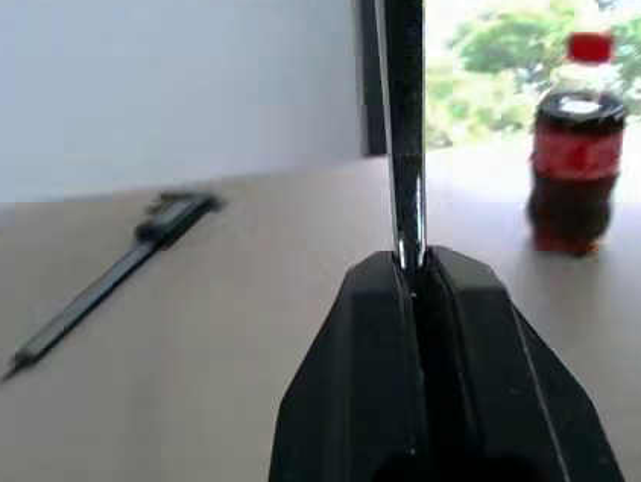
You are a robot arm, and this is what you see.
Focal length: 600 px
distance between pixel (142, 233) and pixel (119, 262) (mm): 41
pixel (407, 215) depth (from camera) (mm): 88
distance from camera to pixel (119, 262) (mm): 471
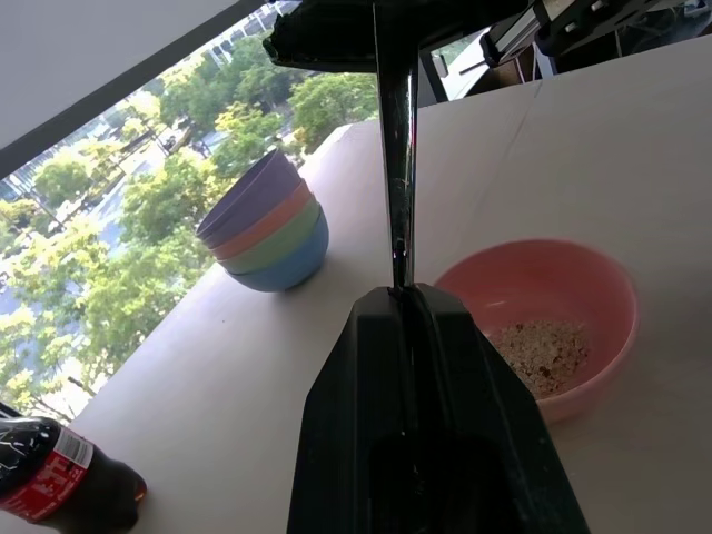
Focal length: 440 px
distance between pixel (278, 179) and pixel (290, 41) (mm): 309
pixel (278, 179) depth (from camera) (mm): 425
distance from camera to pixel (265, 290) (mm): 470
